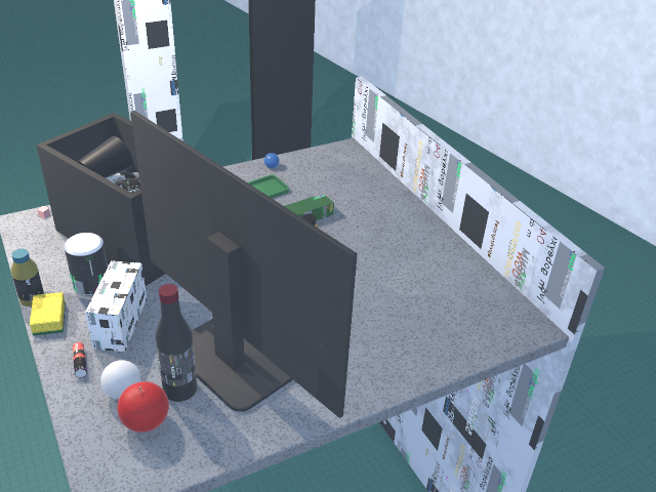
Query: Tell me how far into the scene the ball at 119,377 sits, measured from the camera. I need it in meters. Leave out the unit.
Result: 1.22
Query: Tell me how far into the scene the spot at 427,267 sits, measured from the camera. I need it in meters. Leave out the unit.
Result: 1.59
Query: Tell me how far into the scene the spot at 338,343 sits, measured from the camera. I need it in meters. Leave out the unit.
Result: 1.07
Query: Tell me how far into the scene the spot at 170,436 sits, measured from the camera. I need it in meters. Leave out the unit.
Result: 1.20
